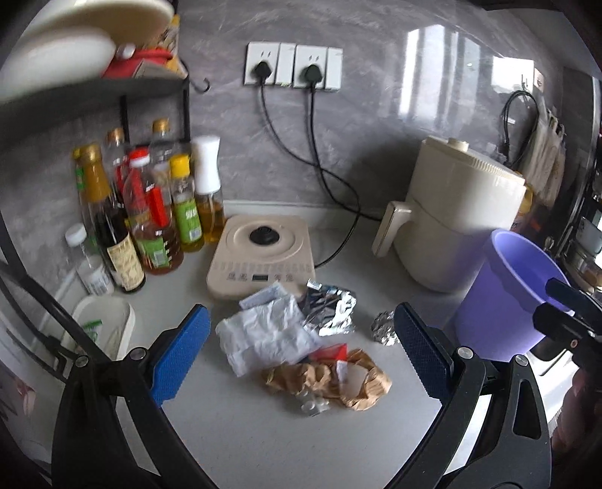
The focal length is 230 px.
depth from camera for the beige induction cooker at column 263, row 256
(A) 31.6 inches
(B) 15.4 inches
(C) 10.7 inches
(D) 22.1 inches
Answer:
(B) 15.4 inches
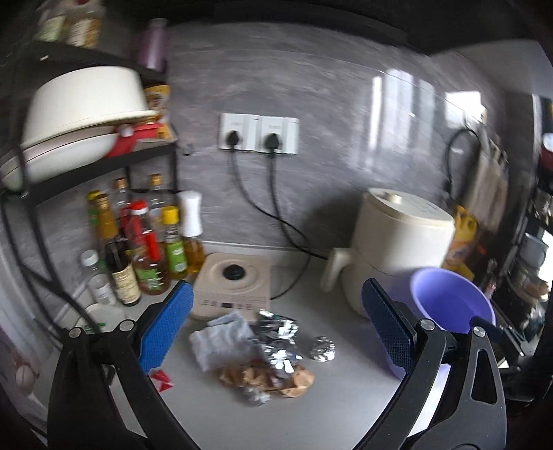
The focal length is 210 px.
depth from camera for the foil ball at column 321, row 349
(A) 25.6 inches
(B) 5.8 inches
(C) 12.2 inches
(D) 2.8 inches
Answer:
(C) 12.2 inches
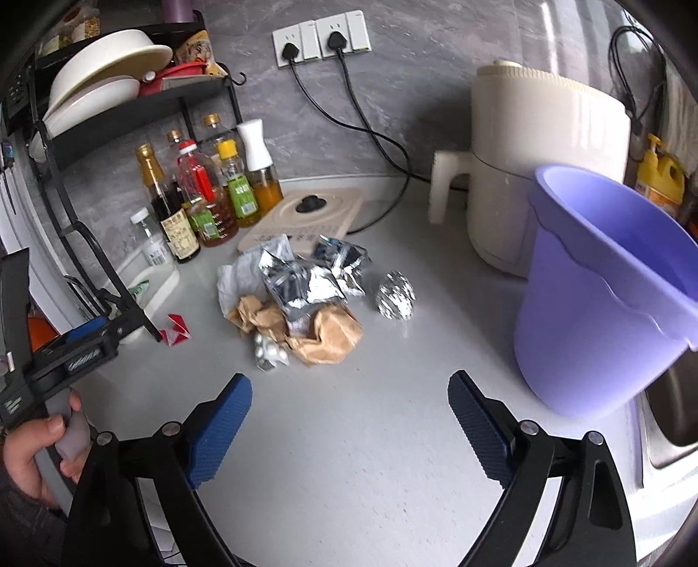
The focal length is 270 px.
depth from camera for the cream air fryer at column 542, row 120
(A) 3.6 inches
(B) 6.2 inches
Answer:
(B) 6.2 inches
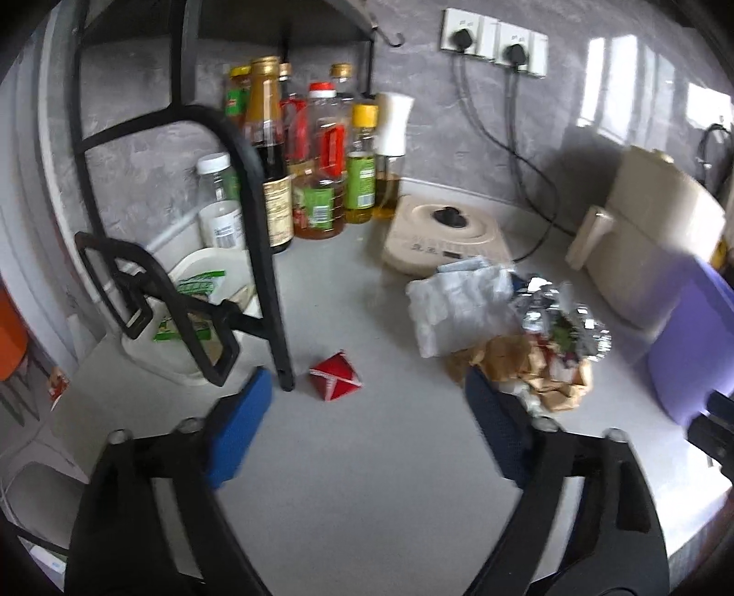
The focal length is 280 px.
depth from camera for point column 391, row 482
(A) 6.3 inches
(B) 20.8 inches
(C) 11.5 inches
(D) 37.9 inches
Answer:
(A) 6.3 inches
